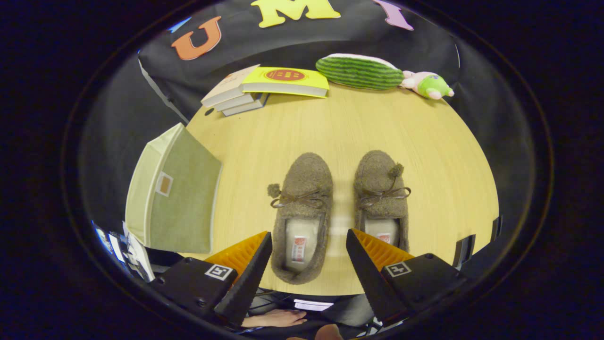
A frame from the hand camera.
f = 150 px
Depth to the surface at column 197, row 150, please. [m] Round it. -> About 0.27 m.
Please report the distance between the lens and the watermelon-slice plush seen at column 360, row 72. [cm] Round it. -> About 35 cm.
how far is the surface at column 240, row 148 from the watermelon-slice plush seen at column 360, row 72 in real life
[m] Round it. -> About 0.44 m.
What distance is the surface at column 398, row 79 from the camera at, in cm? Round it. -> About 34 cm.
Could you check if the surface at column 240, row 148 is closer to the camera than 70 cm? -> Yes.
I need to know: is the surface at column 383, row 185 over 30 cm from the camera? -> No.
